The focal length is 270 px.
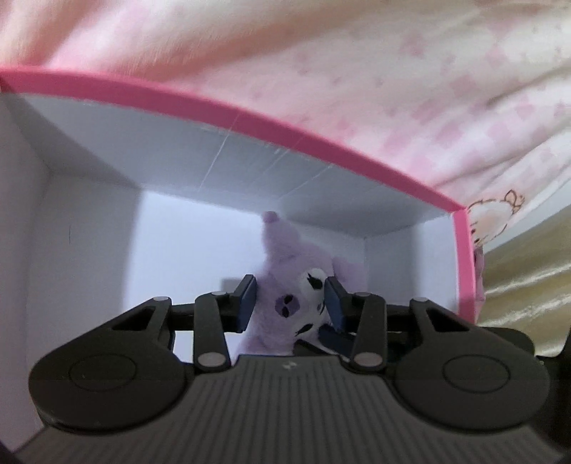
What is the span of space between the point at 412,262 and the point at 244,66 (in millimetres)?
176

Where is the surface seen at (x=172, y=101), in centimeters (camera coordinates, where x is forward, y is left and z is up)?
(8.0, 4.0, 4.1)

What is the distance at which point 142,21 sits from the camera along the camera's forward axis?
72 mm

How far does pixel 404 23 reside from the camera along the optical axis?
0.284 ft

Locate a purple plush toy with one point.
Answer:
[286, 271]

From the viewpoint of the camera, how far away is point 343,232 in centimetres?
21.3

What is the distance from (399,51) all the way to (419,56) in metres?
0.012

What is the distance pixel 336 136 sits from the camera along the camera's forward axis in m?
0.146

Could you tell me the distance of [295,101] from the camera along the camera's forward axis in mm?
126

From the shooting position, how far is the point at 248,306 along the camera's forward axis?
121 millimetres

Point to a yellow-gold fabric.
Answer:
[528,278]

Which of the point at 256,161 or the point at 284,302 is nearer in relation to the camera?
the point at 256,161

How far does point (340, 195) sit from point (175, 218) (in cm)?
10.7

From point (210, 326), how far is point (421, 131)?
0.152 meters

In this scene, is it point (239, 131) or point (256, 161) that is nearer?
point (239, 131)

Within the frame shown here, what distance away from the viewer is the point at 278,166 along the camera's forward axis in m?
0.120

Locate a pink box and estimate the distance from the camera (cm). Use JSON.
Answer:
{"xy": [250, 118], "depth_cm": 9.0}

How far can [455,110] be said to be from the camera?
12.6 cm

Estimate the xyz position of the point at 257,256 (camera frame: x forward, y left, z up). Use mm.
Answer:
(187, 20, -26)

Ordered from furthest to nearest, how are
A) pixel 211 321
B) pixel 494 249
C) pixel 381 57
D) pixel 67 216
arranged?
pixel 494 249 > pixel 67 216 > pixel 381 57 > pixel 211 321
